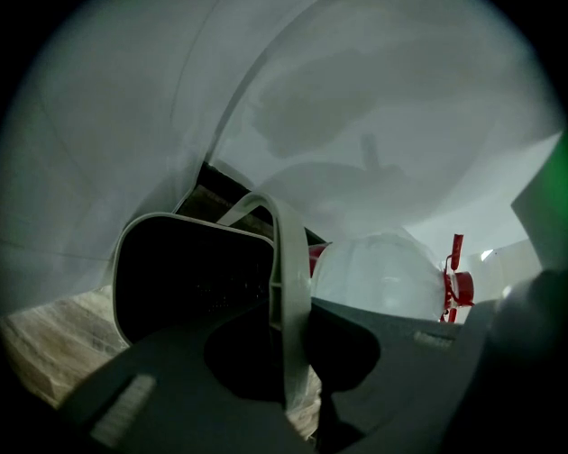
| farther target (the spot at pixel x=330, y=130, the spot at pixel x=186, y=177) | the spot at pixel x=186, y=177 |
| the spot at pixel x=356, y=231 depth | 40.3 cm |
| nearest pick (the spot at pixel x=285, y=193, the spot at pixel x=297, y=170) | the spot at pixel x=297, y=170 |
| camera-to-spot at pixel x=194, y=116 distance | 9.9 cm |
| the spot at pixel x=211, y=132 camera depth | 17.3 cm |
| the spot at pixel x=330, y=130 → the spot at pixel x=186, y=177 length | 25.7 cm |
